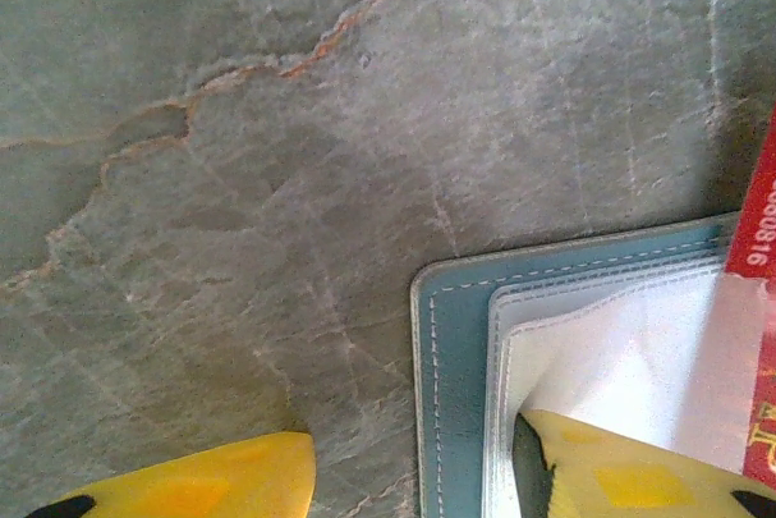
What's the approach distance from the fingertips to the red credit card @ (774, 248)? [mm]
~8 mm
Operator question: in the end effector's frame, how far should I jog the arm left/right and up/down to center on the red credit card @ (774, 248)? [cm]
Right 6.1 cm and up 3.6 cm
